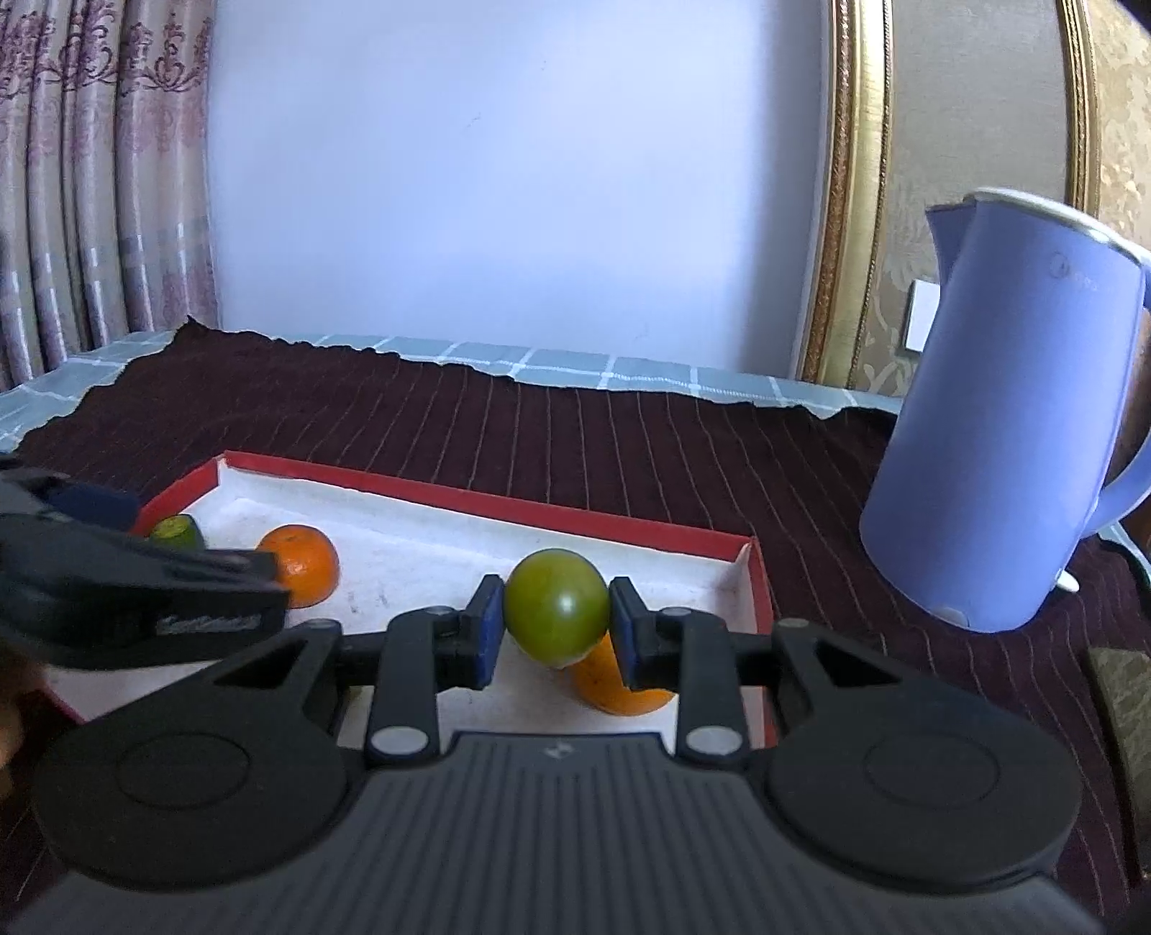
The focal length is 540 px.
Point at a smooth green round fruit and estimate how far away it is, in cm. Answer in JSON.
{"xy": [557, 608], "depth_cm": 12.2}
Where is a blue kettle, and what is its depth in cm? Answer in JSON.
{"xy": [985, 495], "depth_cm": 20.8}
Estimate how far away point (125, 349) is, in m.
0.621
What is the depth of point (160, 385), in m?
0.471
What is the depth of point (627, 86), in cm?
63.1
